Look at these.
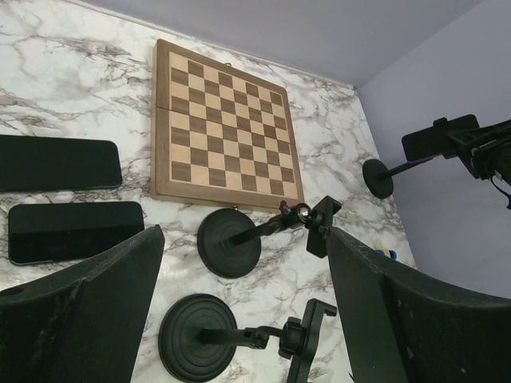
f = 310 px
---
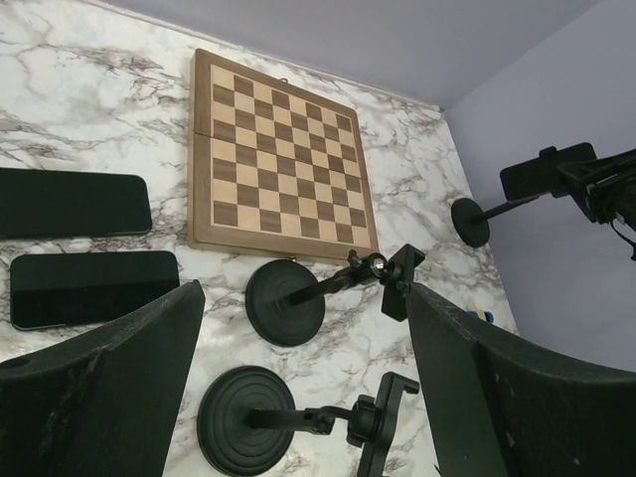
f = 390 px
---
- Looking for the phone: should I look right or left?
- Left
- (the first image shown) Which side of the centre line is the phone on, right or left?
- Left
